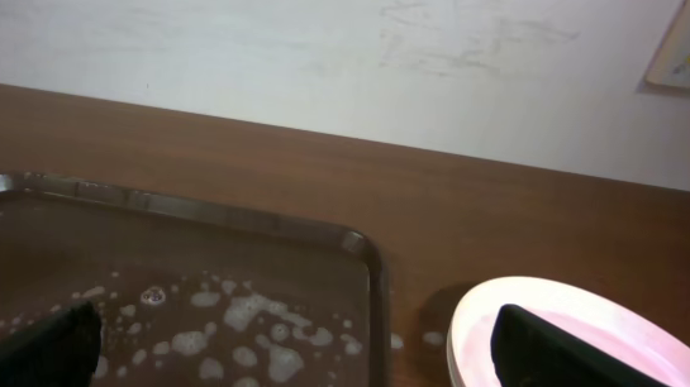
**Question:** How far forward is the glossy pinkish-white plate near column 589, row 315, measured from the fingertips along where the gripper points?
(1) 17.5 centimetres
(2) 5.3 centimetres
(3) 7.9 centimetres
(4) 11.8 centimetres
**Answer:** (1)

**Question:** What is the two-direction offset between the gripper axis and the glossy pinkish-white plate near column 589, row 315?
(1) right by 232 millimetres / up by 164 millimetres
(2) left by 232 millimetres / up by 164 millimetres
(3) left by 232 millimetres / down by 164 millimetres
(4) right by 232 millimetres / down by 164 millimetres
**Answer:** (4)

